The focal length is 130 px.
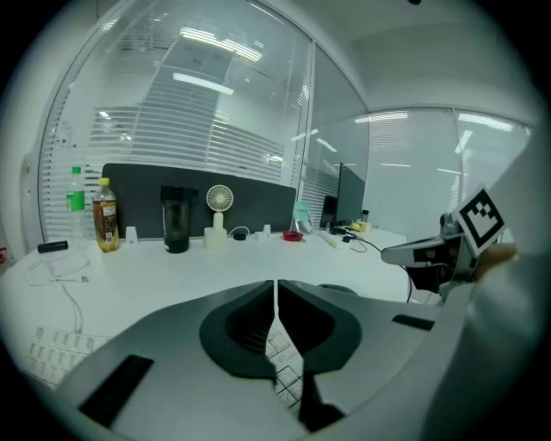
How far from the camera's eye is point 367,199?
1.468 metres

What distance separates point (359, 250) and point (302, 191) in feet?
1.477

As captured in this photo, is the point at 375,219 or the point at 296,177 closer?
the point at 296,177

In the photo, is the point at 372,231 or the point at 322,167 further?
the point at 372,231

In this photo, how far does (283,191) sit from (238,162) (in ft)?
0.820

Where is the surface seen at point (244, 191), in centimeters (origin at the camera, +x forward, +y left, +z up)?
(50.7, 12.1, 10.7)

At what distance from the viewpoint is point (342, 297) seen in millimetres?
68

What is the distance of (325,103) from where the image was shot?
0.761 m

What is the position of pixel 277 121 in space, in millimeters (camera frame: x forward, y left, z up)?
(603, -18, 516)

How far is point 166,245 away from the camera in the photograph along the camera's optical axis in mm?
311

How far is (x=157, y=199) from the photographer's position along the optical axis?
326 mm

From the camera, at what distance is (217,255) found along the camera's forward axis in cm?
36.9

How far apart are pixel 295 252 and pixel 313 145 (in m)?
0.685

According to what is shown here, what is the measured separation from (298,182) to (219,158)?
1.447 feet

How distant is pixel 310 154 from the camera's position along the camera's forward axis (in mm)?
754

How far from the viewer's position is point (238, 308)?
0.198 feet

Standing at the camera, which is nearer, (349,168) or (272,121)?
(272,121)

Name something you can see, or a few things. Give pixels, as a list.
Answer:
- mouse (337,289)
